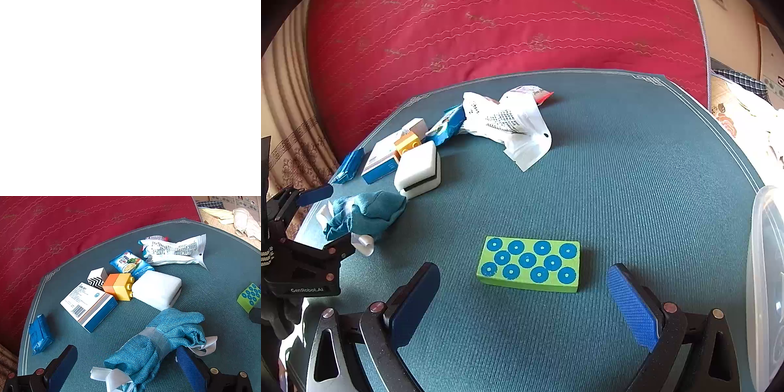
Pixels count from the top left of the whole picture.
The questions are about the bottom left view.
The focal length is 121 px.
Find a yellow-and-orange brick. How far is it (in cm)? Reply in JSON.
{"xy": [118, 286], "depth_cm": 17.4}
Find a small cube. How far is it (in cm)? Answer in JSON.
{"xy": [96, 277], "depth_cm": 21.2}
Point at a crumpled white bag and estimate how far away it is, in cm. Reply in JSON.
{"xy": [173, 251], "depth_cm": 18.8}
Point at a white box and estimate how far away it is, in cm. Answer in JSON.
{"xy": [156, 288], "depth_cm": 15.3}
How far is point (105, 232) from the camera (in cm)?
47.1
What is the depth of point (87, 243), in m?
0.475
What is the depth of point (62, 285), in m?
0.306
